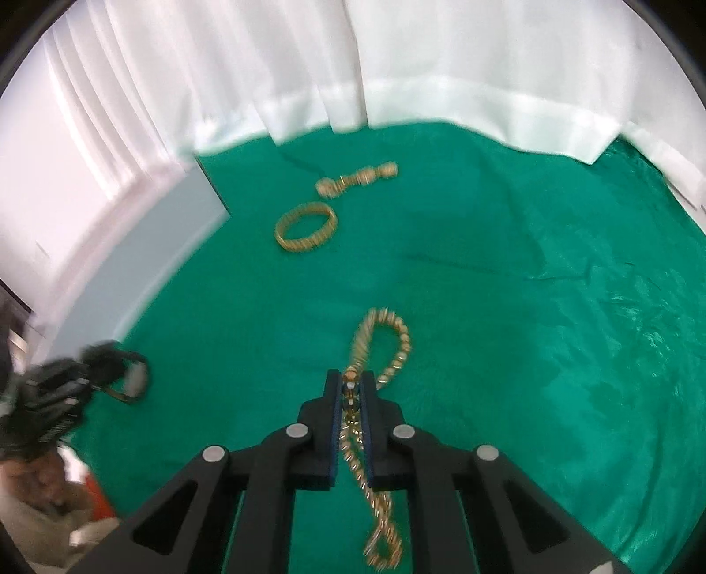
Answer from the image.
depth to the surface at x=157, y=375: 21 centimetres.
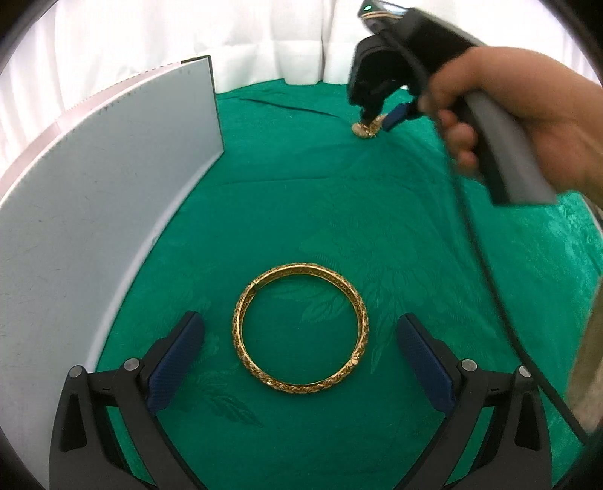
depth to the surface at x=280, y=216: 15 centimetres.
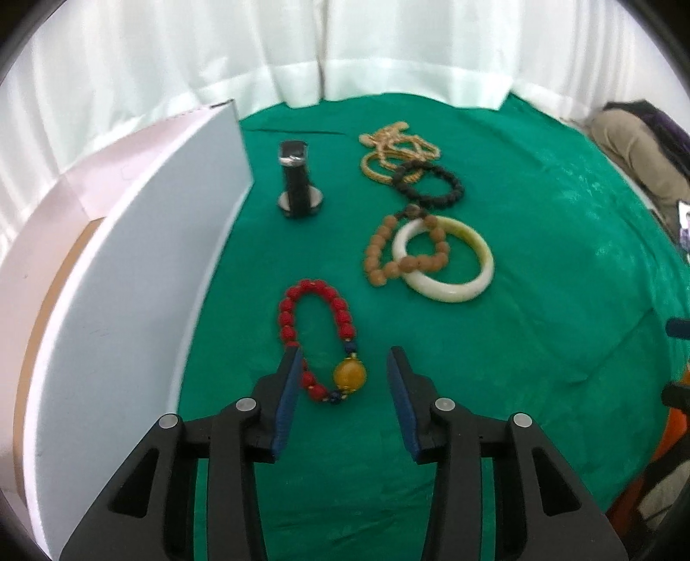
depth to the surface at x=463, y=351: 15 centimetres.
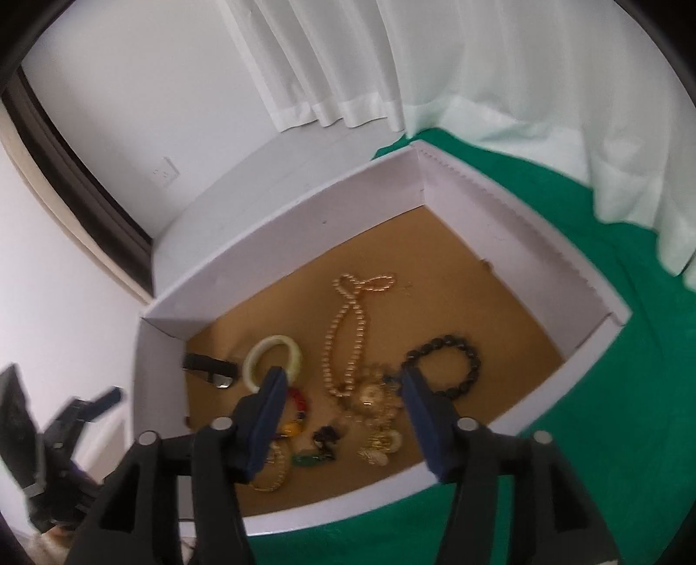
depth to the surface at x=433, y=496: 18 centimetres.
